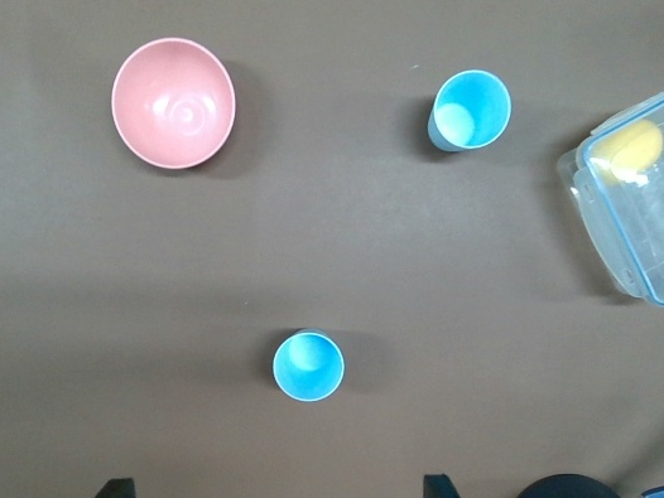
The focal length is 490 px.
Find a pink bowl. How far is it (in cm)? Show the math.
Location: (174, 93)
Endpoints: (174, 38), (174, 168)
Size in the image = 168 − 38 = 130 px
Physical size ≈ 13.9 cm
Depth = focal length × physical size / size in the image = 490 × 13.9 / 130 = 52.4 cm
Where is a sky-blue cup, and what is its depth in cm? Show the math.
Location: (471, 110)
Endpoints: (469, 71), (469, 149)
Size in the image = 149 − 71 = 78 px
Physical size ≈ 8.6 cm
Depth = focal length × physical size / size in the image = 490 × 8.6 / 78 = 54.0 cm
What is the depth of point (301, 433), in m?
0.633
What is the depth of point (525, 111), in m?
0.570
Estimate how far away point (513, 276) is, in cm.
59.7
